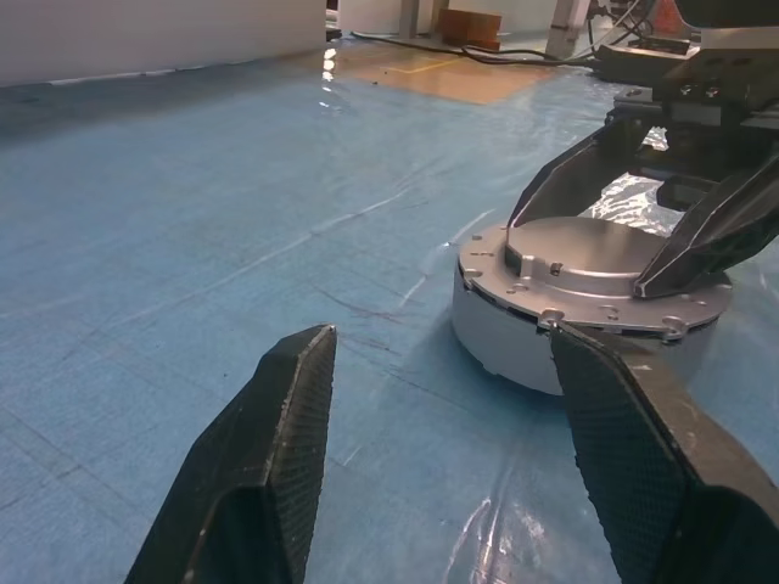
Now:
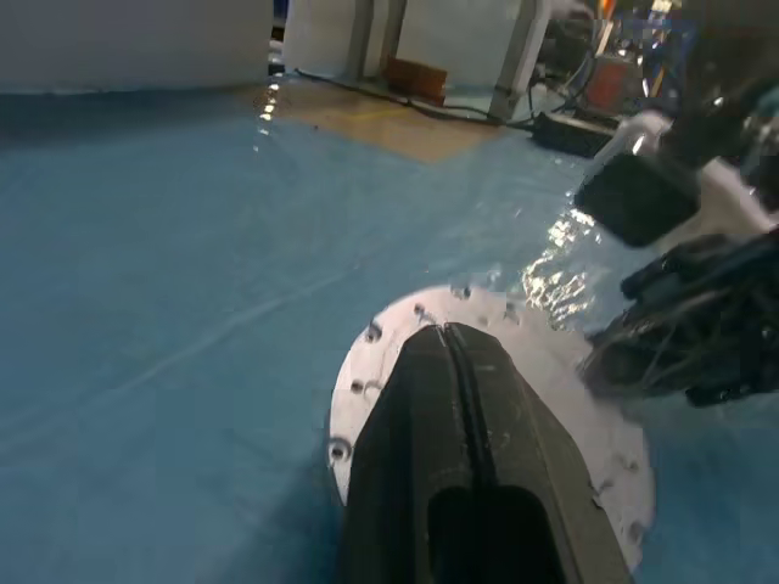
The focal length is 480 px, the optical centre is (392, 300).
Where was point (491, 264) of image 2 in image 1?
hidden
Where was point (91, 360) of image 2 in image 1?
[209, 257]
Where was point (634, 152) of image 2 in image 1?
moved
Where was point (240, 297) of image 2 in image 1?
[319, 213]
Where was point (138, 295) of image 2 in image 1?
[236, 214]
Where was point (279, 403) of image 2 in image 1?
[358, 281]
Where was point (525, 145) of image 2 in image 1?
[584, 81]
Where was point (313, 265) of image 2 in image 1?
[379, 188]
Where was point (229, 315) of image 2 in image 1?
[311, 225]
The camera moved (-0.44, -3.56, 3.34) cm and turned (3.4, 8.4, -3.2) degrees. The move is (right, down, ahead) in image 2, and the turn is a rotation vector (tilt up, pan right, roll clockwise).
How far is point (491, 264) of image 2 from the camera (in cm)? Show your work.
Same point in image 1: hidden, so can't triangulate
Estimated depth ≈ 32.6 cm
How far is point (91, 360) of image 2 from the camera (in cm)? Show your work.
Same point in image 1: (209, 257)
Lens distortion: small
Without the rotation = (209, 257) rotated by (-3.4, -8.4, 3.2) degrees = (126, 271)
Shift in y = 271 − 360 = -89 px
Pixels from centre = 271 − 300 = -29 px
Depth = (focal length × move down − pixels from centre × move ahead) ÷ shift = (480 × (-3.56) − (-29) × 3.34) ÷ (-89) = (-1708.8 − (-96.86)) ÷ (-89) = -1611.94 ÷ (-89) = 18.1 cm
